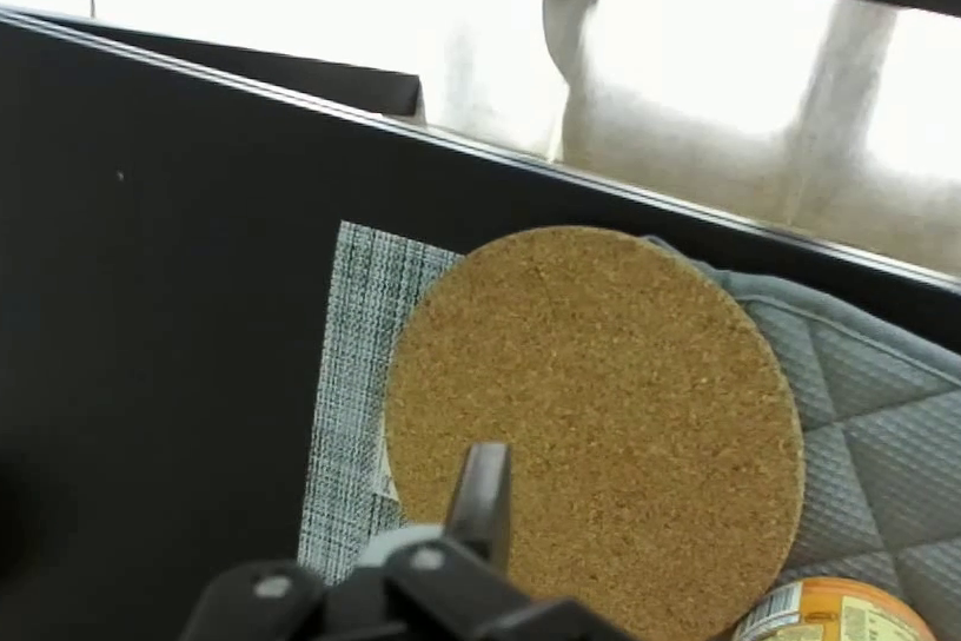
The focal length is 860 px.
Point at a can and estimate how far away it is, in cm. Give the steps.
Position in the image: (827, 618)
Endpoints: (743, 618), (926, 624)
Span in pixels = sqrt((926 - 743)^2 + (624 - 618)^2) = 183 px
Real span: about 6.5 cm
Distance = focal length * real span / span in pixels = 860 * 6.5 / 183 = 30.5 cm
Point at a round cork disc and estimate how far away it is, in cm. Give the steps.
Position in the image: (581, 356)
Endpoints: (402, 331), (798, 516)
Span in pixels = sqrt((798 - 402)^2 + (516 - 331)^2) = 437 px
Real span: about 17.6 cm
Distance = focal length * real span / span in pixels = 860 * 17.6 / 437 = 34.6 cm
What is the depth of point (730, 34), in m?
1.023
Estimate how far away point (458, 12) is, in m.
1.145
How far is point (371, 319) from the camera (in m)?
0.382
